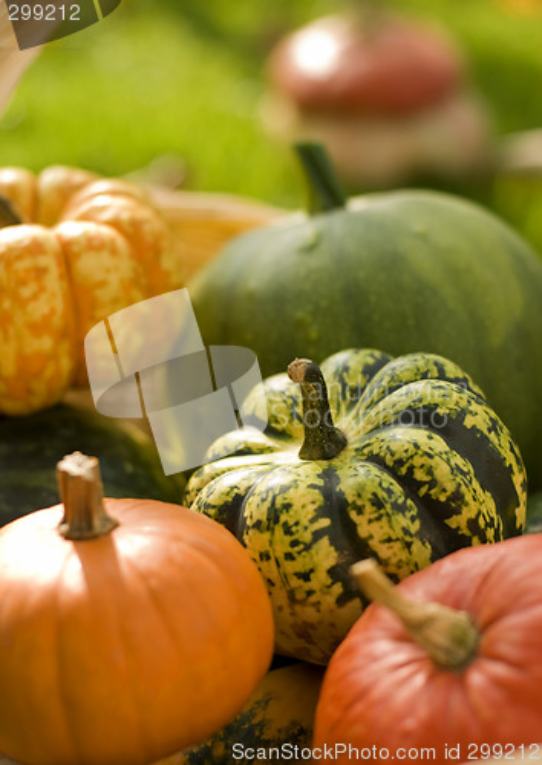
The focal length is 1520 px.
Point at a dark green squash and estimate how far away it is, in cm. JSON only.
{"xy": [360, 482], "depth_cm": 57.2}
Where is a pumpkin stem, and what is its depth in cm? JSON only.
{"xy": [423, 618], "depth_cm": 48.9}
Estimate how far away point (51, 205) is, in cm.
76.3
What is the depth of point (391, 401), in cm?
61.2
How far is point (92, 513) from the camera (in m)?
0.516
